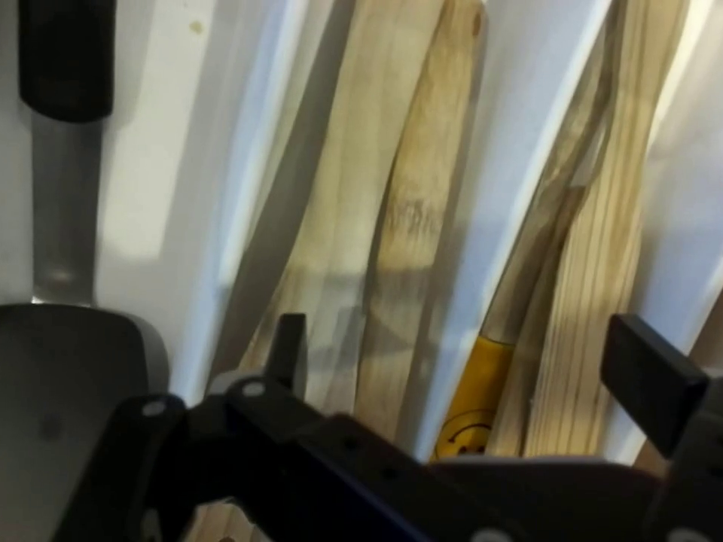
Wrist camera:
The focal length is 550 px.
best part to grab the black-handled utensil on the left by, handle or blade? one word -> Handle
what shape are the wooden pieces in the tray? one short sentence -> They are long and narrow with gently curved edges.
Looking at this photo, what's the depth of pixel [48, 302]? -> Approximately 8.0 in
What's the camera's distance to the wooden spatula at [592, 301]? -> Approximately 9.0 in
camera to the black-handled turner at [63, 255] distance pls -> Approximately 7.8 in
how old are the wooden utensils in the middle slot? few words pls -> Can't tell from the photo
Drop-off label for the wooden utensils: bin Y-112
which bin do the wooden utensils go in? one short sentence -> They go in bin Y-112.
